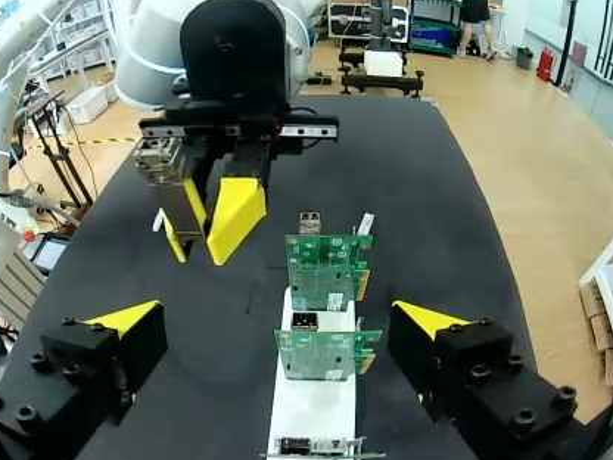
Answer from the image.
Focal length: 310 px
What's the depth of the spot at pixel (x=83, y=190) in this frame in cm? 138.0 centimeters.
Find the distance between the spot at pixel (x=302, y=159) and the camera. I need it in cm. 53.5 centimeters.
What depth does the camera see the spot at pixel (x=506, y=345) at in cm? 6.4 centimeters.
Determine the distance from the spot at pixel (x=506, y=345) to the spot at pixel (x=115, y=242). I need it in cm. 48.8 centimeters.
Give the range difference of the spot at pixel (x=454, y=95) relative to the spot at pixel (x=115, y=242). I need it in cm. 186.2 centimeters.
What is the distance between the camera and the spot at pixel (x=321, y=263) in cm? 25.3 centimeters.
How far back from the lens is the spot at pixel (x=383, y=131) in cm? 58.8 centimeters.
